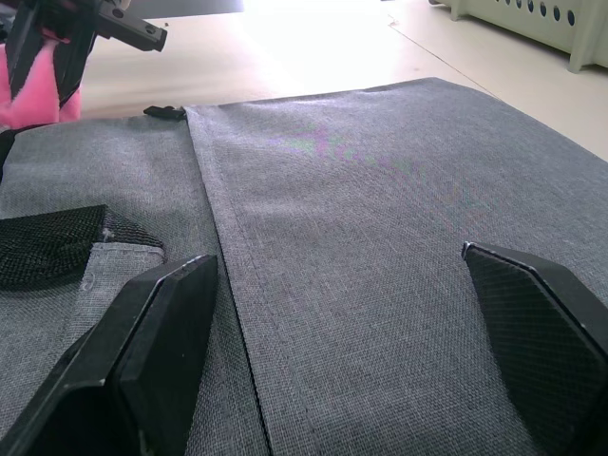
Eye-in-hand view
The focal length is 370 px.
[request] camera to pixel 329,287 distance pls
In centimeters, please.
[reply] Roughly 10 centimeters from the viewpoint.
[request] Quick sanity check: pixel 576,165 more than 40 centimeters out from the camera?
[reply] no
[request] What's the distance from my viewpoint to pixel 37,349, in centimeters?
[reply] 9 centimeters or so.
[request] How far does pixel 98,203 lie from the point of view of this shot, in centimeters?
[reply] It's 13 centimeters away.
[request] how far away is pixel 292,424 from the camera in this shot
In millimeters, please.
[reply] It's about 73 millimeters away.
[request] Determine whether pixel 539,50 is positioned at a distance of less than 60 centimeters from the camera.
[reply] yes
